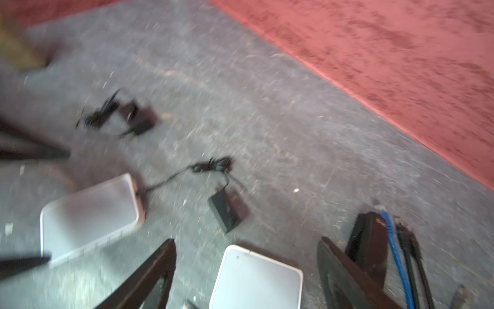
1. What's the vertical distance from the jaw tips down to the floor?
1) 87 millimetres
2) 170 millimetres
2
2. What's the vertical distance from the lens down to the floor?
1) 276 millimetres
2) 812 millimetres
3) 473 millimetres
1
